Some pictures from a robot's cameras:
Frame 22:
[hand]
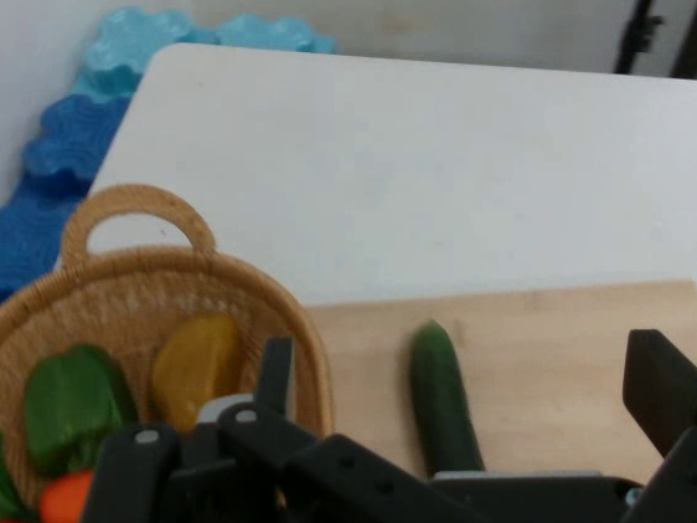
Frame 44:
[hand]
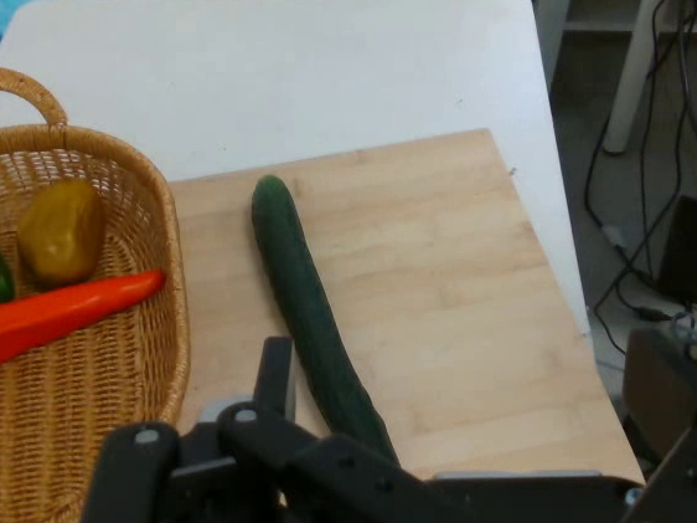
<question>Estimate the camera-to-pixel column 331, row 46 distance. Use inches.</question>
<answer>about 31.9 in</answer>
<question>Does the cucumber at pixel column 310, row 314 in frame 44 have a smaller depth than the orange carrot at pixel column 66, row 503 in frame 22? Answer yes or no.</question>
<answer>no</answer>
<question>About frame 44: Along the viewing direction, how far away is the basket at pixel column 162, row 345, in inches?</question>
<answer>about 22.1 in</answer>
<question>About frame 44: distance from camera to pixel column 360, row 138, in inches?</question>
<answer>about 28.4 in</answer>
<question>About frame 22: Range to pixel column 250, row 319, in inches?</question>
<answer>about 22.0 in</answer>
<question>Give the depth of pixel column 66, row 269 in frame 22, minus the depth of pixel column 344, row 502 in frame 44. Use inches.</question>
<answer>17.0 in</answer>
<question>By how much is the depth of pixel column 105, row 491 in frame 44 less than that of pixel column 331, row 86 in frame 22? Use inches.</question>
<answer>25.3 in</answer>
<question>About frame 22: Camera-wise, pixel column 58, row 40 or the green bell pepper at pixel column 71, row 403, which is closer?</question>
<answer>the green bell pepper at pixel column 71, row 403</answer>
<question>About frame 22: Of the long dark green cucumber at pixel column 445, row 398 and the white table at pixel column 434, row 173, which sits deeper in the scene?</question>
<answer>the white table</answer>
